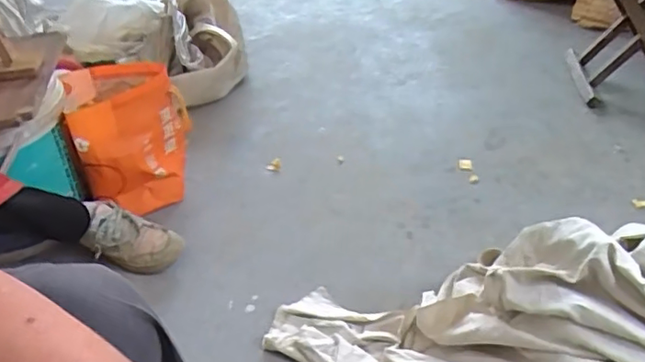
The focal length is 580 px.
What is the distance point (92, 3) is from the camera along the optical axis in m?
1.479

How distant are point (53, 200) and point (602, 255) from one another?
86.4cm

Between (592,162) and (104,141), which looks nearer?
(104,141)

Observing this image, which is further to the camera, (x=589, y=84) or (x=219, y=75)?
(x=589, y=84)

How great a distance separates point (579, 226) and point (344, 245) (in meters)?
0.467

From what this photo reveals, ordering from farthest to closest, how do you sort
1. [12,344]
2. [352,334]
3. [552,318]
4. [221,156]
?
1. [221,156]
2. [352,334]
3. [552,318]
4. [12,344]

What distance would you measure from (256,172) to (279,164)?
0.176 feet

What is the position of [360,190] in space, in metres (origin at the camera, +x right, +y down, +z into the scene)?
(0.081, 0.020, 1.226)

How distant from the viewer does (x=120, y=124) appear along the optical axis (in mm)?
1054

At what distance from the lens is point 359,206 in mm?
1188

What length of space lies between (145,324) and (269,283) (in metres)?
0.658

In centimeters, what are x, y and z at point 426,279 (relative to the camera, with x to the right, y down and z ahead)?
(18.7, 17.7, 103.5)

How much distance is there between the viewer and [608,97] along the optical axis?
159.6 centimetres

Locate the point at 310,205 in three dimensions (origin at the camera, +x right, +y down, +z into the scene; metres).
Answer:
(-0.025, 0.050, 1.183)

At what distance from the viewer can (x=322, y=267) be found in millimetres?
1078

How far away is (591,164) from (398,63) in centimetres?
59.1

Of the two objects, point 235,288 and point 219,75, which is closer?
point 235,288

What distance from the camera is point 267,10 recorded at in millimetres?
1828

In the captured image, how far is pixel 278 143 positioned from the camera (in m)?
1.326

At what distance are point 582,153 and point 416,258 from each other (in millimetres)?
583

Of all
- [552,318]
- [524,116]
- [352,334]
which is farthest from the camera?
[524,116]

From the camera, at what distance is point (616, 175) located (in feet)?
4.219

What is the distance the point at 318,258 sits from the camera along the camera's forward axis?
109.3cm
